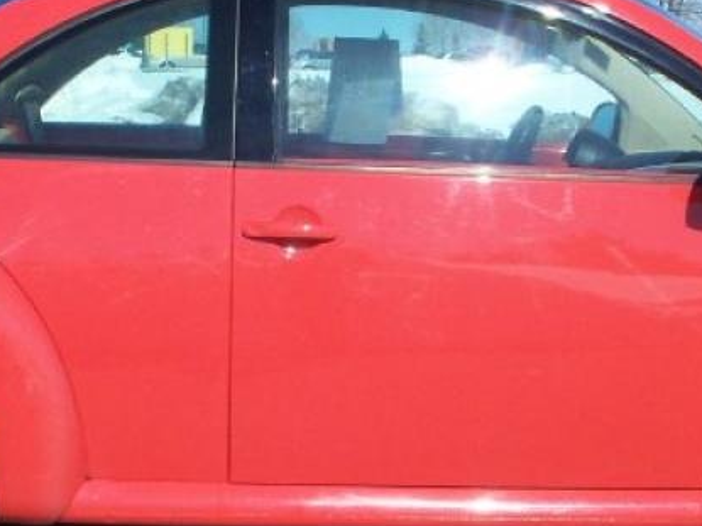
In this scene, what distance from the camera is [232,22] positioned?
4035 mm

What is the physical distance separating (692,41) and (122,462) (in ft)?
6.13

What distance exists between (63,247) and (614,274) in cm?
140

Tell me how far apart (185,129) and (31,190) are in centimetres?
42

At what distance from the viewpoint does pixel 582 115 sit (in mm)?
4090

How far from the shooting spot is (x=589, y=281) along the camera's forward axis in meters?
3.87

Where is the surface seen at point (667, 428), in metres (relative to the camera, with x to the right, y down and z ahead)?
(0.81, 0.43, 3.93)

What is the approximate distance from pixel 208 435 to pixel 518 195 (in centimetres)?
100

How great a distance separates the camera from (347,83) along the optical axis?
4.04m

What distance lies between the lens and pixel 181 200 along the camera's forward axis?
3.92 meters

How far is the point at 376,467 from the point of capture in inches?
155

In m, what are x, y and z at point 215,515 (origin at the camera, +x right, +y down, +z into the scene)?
(-0.35, 0.65, 3.94)

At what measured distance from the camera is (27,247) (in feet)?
12.9

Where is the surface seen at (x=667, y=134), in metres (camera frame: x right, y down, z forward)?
(0.83, -0.34, 4.05)

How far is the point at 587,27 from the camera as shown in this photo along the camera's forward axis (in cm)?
406

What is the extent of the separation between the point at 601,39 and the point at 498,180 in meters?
0.50

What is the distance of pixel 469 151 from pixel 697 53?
2.23 feet

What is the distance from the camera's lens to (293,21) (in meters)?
4.05
